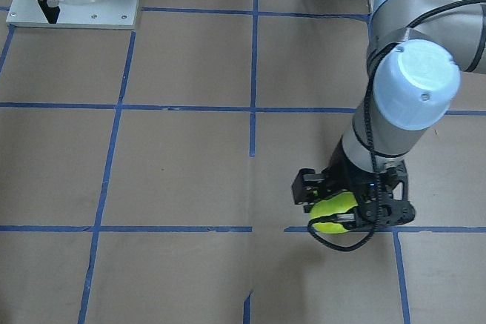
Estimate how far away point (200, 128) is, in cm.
94.4
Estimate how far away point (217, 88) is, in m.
0.99
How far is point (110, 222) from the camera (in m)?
0.85
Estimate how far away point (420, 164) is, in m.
0.93
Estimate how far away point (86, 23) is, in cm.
104.5
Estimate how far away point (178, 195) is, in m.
0.88
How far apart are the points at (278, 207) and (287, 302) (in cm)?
15.8
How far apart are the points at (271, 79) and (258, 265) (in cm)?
36.8
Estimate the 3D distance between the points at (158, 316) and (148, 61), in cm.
49.5
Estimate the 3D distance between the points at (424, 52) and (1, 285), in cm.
71.0
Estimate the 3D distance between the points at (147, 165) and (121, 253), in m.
0.16
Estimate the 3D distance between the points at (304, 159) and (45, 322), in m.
0.48
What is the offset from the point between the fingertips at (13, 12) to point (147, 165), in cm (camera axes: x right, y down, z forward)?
5.9, 18.0, 32.4
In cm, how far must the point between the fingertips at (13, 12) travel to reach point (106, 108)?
38.3
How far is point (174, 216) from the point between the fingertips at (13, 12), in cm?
40.1
